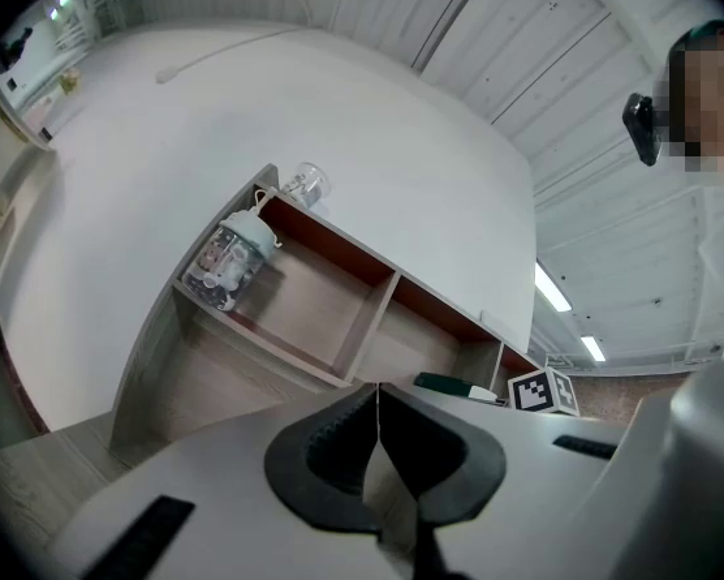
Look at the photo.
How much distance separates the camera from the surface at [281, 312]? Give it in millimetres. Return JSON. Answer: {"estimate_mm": 402}
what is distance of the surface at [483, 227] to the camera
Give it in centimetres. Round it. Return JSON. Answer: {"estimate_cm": 66}
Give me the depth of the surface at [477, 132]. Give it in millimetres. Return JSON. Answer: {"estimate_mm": 895}
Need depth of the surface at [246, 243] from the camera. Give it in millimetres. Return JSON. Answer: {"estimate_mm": 266}
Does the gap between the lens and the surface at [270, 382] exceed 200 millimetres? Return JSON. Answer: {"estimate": true}
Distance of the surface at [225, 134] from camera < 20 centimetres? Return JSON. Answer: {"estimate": false}
